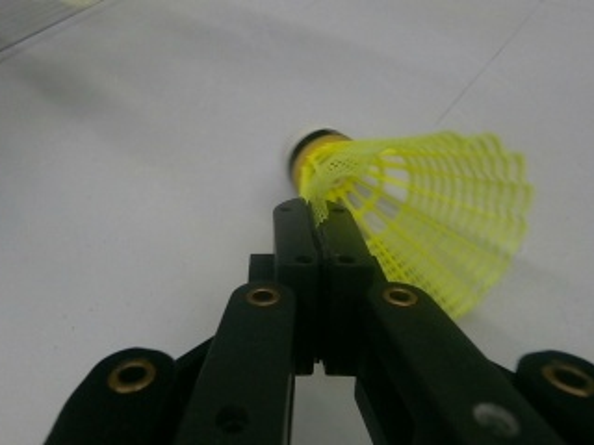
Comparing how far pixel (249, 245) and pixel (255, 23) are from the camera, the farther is pixel (255, 23).
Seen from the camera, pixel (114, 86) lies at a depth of 22cm.
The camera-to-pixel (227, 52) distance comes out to 23cm.
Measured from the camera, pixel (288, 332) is 7cm away.
